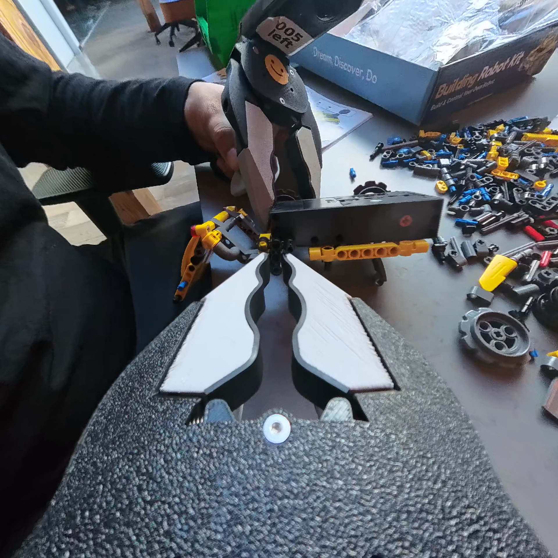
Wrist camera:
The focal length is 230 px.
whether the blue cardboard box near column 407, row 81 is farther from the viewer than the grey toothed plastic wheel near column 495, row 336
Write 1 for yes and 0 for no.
1
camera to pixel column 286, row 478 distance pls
1.7 inches
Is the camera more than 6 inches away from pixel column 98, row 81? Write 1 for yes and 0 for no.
1
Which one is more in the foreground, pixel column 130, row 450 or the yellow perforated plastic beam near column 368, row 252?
Pixel column 130, row 450
